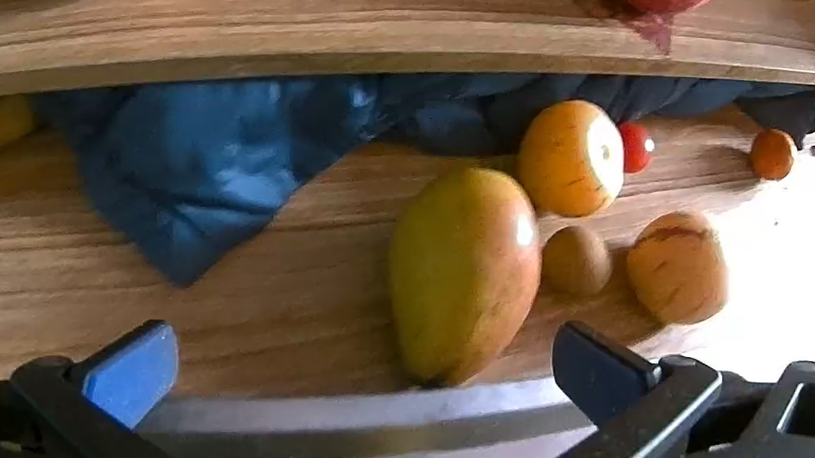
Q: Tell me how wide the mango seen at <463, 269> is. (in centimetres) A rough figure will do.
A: My estimate is 5 centimetres.
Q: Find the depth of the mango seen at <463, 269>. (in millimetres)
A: Roughly 177 millimetres.
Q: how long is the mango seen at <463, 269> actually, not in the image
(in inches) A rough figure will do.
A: around 3 inches
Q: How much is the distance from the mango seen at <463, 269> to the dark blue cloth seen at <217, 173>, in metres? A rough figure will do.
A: Just about 0.09 metres.
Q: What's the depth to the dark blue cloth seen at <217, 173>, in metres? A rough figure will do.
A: The depth is 0.19 metres.
